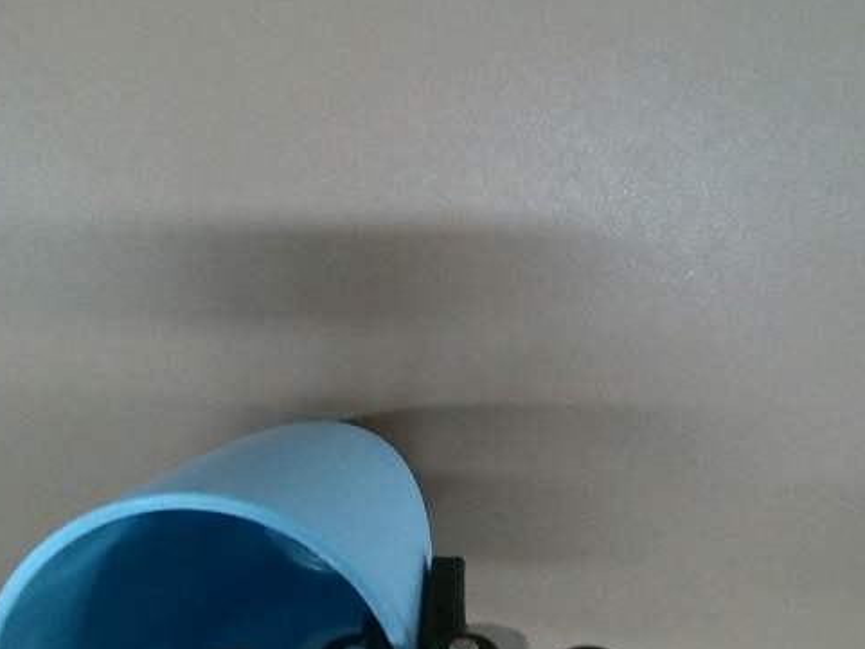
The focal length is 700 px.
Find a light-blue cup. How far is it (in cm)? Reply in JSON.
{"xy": [259, 551], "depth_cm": 20.9}
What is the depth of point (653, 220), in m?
0.20
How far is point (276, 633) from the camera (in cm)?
19.4
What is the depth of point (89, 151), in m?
0.21
